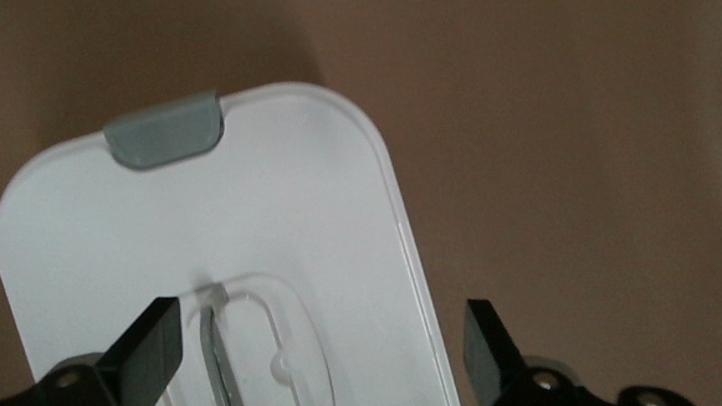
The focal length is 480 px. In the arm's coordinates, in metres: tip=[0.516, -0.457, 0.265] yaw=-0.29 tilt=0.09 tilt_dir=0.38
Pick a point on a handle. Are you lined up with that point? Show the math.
Handle: pixel (297, 366)
Spot straight below the gripper: (321, 245)
Gap right in the picture ≈ -0.015 m
Gap up in the picture ≈ -0.072 m
Picture right, in the arm's axes = (cos(yaw), sin(yaw)) = (cos(-0.29), sin(-0.29)) = (0.958, -0.286)
Picture up, in the arm's axes = (-sin(yaw), cos(yaw)) = (0.286, 0.958)
Move = gap right × picture right + gap up × picture up = -0.015 × (0.958, -0.286) + (-0.072) × (0.286, 0.958) = (-0.035, -0.065) m
Goal = tip + move = (0.516, -0.457) + (-0.035, -0.065) = (0.481, -0.522) m
Distance to move = √((-0.035)² + (-0.065)²) = 0.074 m
Lined up (within 0.02 m)? 0.074 ≥ 0.02, so no
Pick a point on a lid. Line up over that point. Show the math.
Lid: pixel (276, 230)
Spot straight below the gripper: (321, 245)
Gap right in the picture ≈ -0.025 m
Gap up in the picture ≈ 0.010 m
Picture right, in the arm's axes = (cos(yaw), sin(yaw)) = (cos(-0.29), sin(-0.29)) = (0.958, -0.286)
Picture up, in the arm's axes = (-sin(yaw), cos(yaw)) = (0.286, 0.958)
Move = gap right × picture right + gap up × picture up = -0.025 × (0.958, -0.286) + 0.010 × (0.286, 0.958) = (-0.021, 0.017) m
Goal = tip + move = (0.516, -0.457) + (-0.021, 0.017) = (0.495, -0.440) m
Distance to move = √((-0.021)² + 0.017²) = 0.027 m
Already lined up (within 0.02 m)? 0.027 ≥ 0.02, so no
